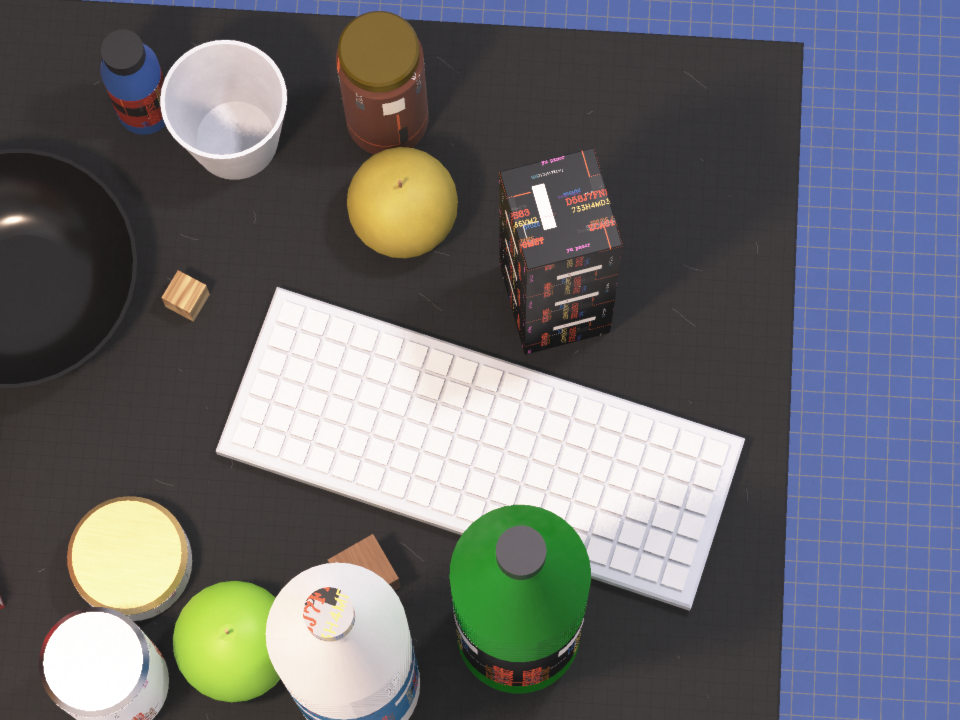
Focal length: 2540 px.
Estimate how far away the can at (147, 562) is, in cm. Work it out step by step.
Actual size ≈ 8.8 cm
Endpoints: (72, 536), (189, 577)
Size in pixels = √((189 - 72)² + (577 - 536)²) = 124 px
Distance from the camera = focal length × actual size / size in pixels = 2540 × 8.8 / 124 = 180.3 cm
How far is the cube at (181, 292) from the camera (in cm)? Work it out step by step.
Actual size ≈ 2.7 cm
Endpoints: (169, 286), (202, 305)
Size in pixels = √((202 - 169)² + (305 - 286)²) = 38 px
Distance from the camera = focal length × actual size / size in pixels = 2540 × 2.7 / 38 = 180.5 cm
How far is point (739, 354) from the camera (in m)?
1.85
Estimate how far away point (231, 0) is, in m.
2.94
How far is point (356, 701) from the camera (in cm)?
156.1
